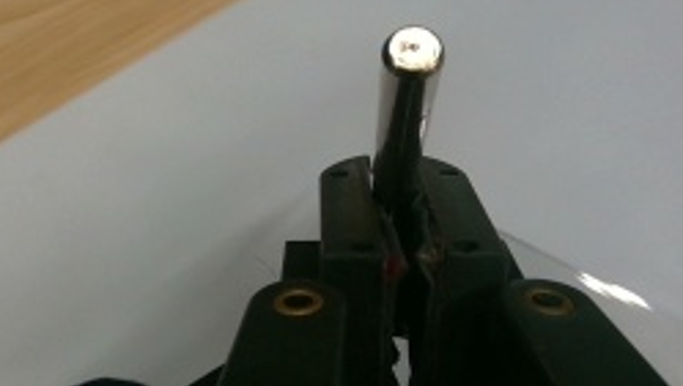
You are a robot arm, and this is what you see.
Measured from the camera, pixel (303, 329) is 6.9 cm away.
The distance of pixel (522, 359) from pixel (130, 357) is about 10.0 cm.
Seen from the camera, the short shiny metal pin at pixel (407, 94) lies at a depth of 7.7 cm.
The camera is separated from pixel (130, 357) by 13.7 cm.
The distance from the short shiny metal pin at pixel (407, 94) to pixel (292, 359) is 3.6 cm.
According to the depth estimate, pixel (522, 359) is 6.8 cm from the camera.
